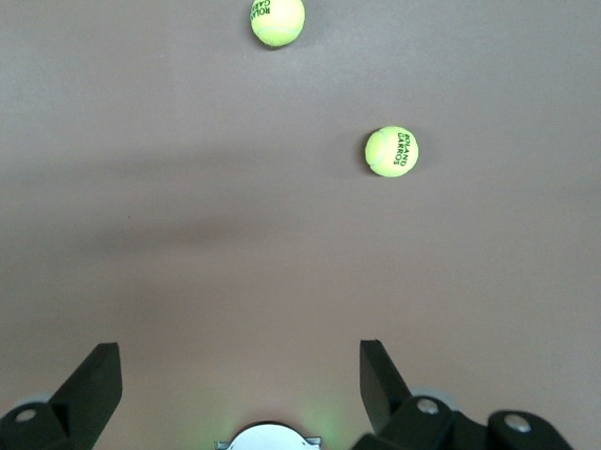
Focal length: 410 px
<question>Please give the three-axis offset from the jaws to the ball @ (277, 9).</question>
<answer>right 2.7cm / up 24.7cm / forward 34.7cm</answer>
